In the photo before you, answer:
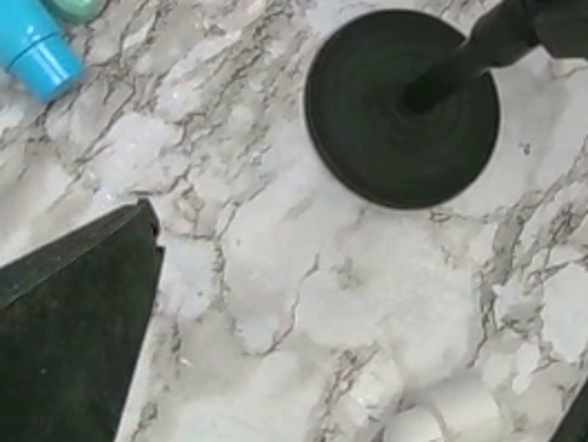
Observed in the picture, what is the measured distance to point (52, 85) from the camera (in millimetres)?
401

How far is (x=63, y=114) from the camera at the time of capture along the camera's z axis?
0.425m

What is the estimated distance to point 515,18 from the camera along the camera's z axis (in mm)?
327

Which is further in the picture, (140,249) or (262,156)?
(262,156)

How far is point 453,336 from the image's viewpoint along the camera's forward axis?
0.457m

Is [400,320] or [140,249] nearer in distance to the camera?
[140,249]

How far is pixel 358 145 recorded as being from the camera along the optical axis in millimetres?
446

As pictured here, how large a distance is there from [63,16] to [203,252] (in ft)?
0.418

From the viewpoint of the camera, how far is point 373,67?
0.453 meters

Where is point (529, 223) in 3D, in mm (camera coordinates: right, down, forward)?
(132, 2, 479)

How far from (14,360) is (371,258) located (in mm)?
349

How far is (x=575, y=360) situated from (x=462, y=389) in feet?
0.293

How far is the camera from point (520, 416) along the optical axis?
460 millimetres

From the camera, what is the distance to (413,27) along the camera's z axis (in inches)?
18.29

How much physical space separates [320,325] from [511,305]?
0.353ft

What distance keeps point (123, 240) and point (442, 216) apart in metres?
0.340

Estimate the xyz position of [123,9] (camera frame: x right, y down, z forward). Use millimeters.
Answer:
(-83, -104, 439)

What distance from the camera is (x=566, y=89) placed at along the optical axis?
0.500m

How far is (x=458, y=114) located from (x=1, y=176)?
224 millimetres

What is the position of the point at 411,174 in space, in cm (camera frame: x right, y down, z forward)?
(6.1, -2.4, 45.2)
